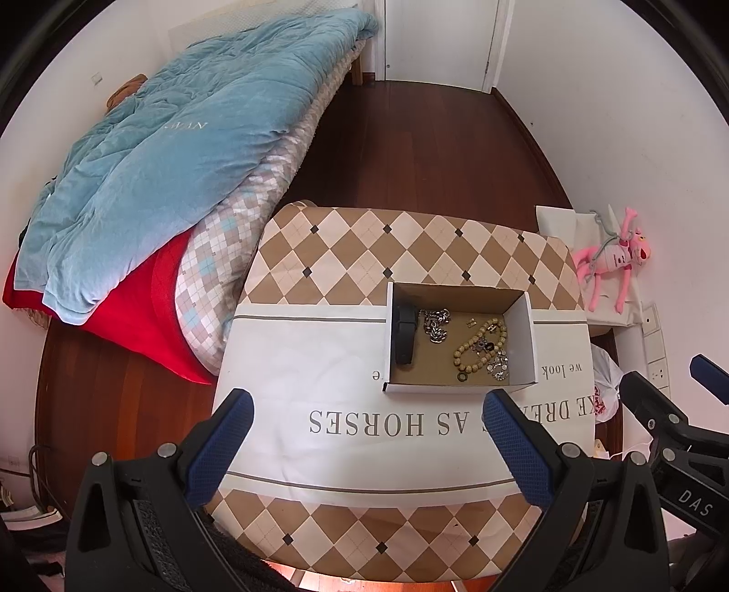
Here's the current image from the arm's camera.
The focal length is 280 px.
Say the depth of the cardboard box near column 458, row 337. [centimetres]
37.5 cm or so.
How far is the cardboard box near column 458, row 337 from the worktop near column 319, row 364, in centimetres?
Approximately 19.5 cm.
Compute the norm of the vector from the surface at column 363, row 417 to the surface at column 332, row 370. [centimetres]
They're about 7.5 cm apart.
How far off is the surface at column 314, row 152 from whoever took this picture, in centimetres?
The surface at column 314, row 152 sits about 125.6 cm away.
